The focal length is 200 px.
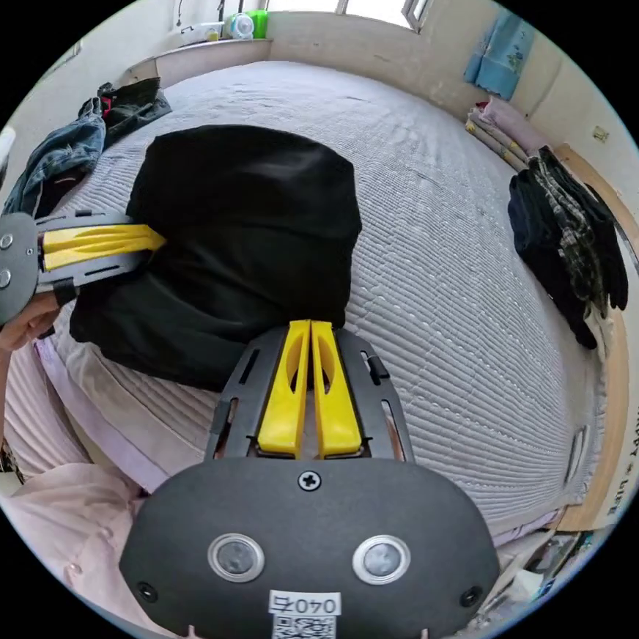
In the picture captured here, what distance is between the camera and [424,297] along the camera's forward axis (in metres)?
0.235

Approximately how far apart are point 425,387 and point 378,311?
9.9 centimetres

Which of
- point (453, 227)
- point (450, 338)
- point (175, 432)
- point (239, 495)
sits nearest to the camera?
point (239, 495)

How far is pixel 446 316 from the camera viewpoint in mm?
233

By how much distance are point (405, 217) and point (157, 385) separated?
1.298 ft

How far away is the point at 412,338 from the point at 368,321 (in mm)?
56

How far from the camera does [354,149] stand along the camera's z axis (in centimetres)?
34.1

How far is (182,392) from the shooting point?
6.55 inches

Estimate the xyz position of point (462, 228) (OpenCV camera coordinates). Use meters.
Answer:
(0.272, -0.171, 0.314)

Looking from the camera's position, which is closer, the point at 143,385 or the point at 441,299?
the point at 143,385

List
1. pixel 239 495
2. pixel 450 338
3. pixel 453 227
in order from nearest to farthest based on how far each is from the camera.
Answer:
pixel 239 495, pixel 450 338, pixel 453 227

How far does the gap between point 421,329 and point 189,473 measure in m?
0.238

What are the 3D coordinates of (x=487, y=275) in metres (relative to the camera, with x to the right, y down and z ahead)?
(0.290, -0.075, 0.280)

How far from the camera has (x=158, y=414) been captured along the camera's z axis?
157mm

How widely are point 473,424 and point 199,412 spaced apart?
0.314 meters

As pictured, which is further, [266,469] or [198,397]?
[198,397]

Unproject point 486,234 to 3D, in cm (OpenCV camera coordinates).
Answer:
(35.7, -18.0, 33.2)

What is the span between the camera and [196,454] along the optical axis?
0.507 feet

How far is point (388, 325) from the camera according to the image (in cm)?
21.4

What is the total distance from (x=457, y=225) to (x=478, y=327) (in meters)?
0.207

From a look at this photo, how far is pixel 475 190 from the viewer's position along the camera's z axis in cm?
40.7

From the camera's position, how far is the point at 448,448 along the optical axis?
18.4 centimetres

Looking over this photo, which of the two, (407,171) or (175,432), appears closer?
(175,432)
